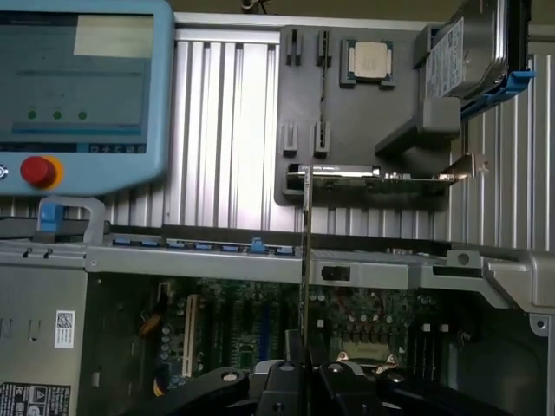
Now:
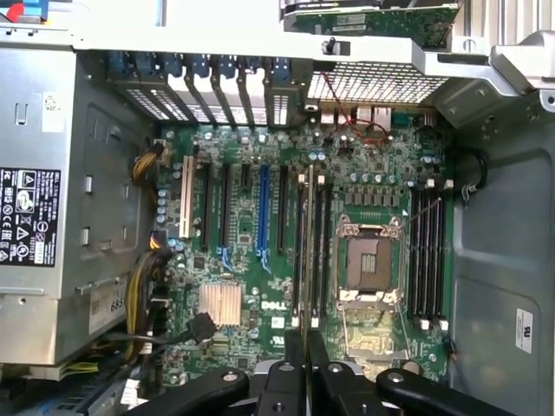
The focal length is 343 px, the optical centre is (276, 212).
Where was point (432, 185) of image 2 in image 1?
[428, 330]
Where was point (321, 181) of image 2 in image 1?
[320, 325]
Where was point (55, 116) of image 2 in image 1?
[67, 332]
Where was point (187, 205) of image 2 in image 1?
[190, 344]
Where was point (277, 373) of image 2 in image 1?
on the gripper
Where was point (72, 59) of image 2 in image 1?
[84, 278]
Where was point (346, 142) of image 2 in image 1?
hidden
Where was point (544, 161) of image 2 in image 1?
[534, 363]
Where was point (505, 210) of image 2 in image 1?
[497, 381]
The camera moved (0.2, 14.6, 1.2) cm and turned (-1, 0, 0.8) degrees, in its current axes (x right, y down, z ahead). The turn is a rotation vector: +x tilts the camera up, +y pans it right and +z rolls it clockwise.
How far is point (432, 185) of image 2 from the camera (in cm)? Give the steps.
Same point in image 1: (428, 330)
Lens distortion: small
With the camera's turn undone = (428, 330) rotated by (1, 0, -0.8) degrees = (429, 321)
Parallax in y = 321 - 185 = 136 px
Pixels from centre = 321 - 212 = 109 px
Depth = (focal length × move down - pixels from centre × move ahead) / parallax = (343 × 14.6 - 109 × 1.2) / 136 = (5007.8 - 130.8) / 136 = 4877 / 136 = 35.9 cm
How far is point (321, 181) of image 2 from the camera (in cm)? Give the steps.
Same point in image 1: (320, 325)
Lens distortion: small
With the camera's turn undone = (320, 325) rotated by (1, 0, -0.8) degrees = (321, 318)
Parallax in y = 318 - 181 = 137 px
Pixels from centre = 318 - 212 = 106 px
Depth = (focal length × move down - pixels from centre × move ahead) / parallax = (343 × 14.6 - 106 × 1.2) / 137 = (5007.8 - 127.2) / 137 = 4880.6 / 137 = 35.6 cm
